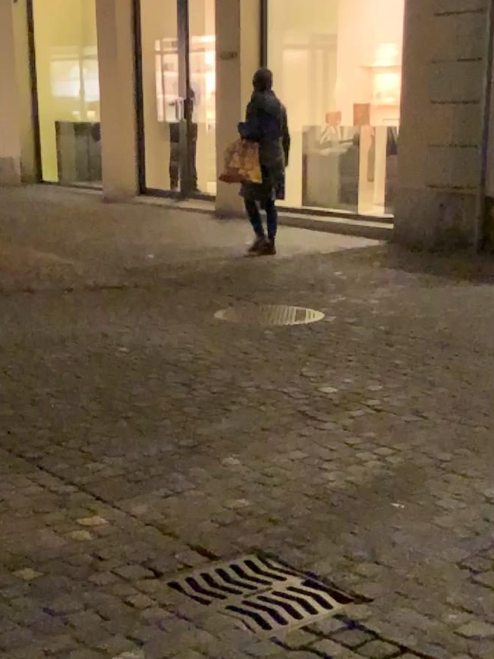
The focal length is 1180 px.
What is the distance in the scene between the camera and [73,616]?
10.2ft

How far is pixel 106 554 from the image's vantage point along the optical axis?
11.7 feet

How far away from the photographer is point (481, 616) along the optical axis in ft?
10.2

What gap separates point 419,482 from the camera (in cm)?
420

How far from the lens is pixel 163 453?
14.9ft
